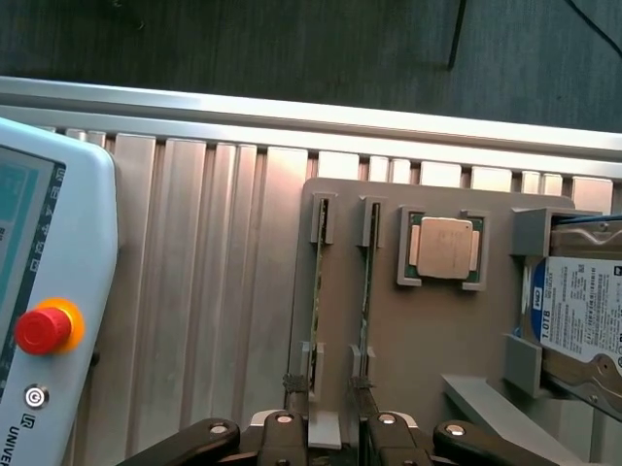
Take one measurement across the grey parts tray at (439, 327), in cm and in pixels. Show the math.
Physical span ≈ 16.9 cm
Opposite edges: (293, 306), (517, 323)
Apparent span = √((517 - 293)² + (323 - 306)²) = 225 px
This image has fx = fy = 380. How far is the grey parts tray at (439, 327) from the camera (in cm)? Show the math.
Depth = focal length · physical span / apparent span = 380 · 16.9 / 225 = 28.5 cm
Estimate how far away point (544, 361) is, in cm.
24.8
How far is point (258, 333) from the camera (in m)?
0.293
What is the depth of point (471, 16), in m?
1.171
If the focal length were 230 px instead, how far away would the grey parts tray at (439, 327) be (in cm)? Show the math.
Depth = focal length · physical span / apparent span = 230 · 16.9 / 225 = 17.3 cm
